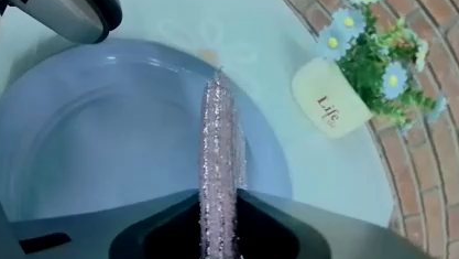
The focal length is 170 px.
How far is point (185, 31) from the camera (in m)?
0.205
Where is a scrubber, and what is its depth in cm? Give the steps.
Location: (219, 174)
Edges: (199, 195), (237, 197)
Size in the image = sqrt((237 - 199)**2 + (197 - 195)**2) = 38 px
Physical size ~ 2.1 cm
Depth = focal length * physical size / size in the image = 170 * 2.1 / 38 = 9.4 cm
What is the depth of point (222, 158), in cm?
9.4
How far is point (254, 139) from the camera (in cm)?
14.8
